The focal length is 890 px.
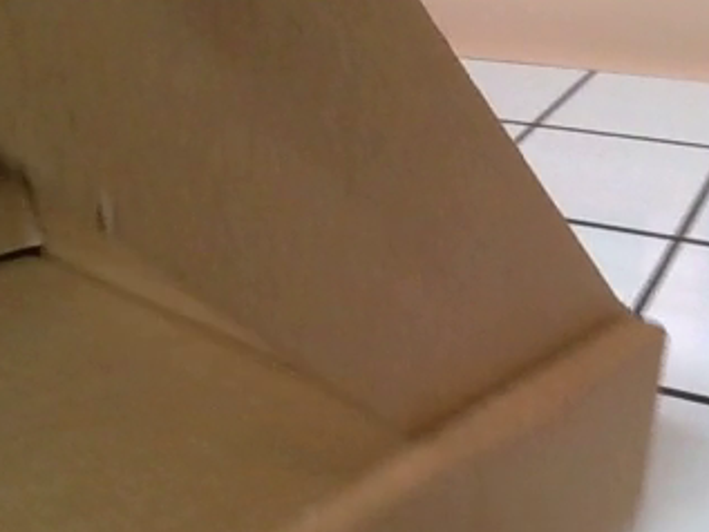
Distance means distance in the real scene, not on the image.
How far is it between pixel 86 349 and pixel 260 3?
199mm

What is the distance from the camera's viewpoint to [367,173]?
0.418 ft

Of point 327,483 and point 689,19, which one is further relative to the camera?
point 689,19

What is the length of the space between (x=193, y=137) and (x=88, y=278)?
0.23 meters

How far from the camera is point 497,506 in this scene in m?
0.15

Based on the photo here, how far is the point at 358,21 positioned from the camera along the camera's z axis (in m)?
0.12

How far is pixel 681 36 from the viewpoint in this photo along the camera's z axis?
21.03 inches

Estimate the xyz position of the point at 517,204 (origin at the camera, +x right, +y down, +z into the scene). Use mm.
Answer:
(27, -10, 147)

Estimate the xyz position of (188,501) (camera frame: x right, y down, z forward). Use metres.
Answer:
(-0.041, 0.060, 0.225)

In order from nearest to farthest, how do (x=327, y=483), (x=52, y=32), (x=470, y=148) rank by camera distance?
(x=52, y=32)
(x=470, y=148)
(x=327, y=483)

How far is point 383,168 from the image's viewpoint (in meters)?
0.13

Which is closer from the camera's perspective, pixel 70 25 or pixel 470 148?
pixel 70 25

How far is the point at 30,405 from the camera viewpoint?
264 millimetres

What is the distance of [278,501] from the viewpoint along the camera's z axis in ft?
0.72

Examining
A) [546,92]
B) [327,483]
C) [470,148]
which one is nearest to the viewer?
[470,148]

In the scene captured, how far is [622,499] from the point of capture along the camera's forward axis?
18.3 cm

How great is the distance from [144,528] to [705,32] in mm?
453

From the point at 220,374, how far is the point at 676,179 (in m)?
0.23

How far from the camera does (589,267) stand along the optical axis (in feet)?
0.54

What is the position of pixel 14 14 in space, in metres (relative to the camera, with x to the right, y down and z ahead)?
(-0.035, -0.026, 0.102)

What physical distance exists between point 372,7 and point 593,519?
112mm

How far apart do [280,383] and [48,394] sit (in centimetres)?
6.8

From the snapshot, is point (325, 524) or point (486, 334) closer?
point (325, 524)
